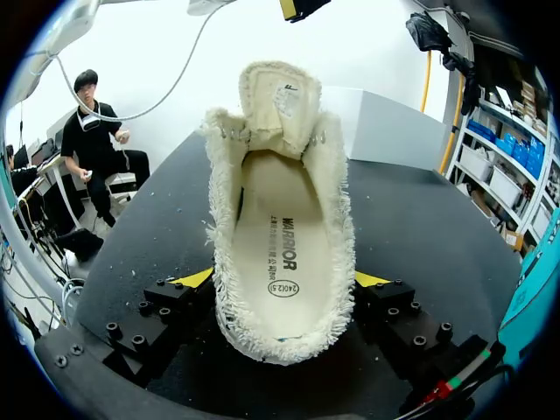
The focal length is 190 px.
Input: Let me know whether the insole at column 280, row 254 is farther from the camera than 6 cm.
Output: yes
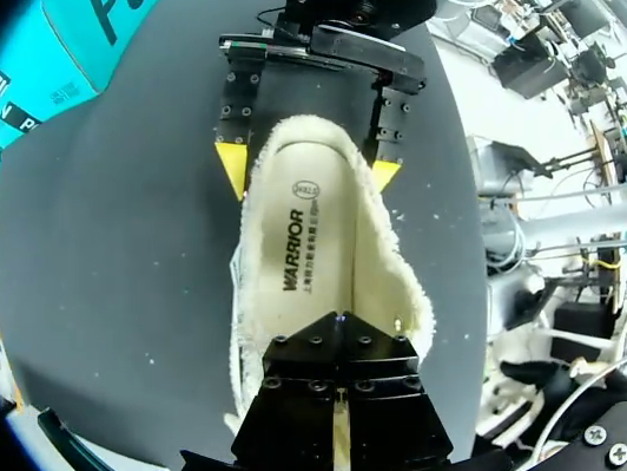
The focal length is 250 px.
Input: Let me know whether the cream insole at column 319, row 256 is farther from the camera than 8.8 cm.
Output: yes
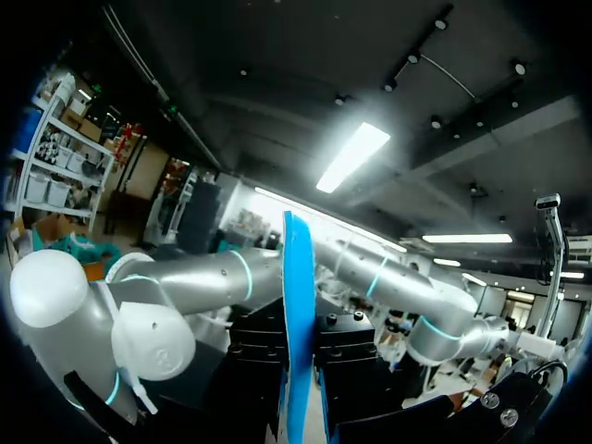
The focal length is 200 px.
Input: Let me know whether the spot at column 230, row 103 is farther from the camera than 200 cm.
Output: yes
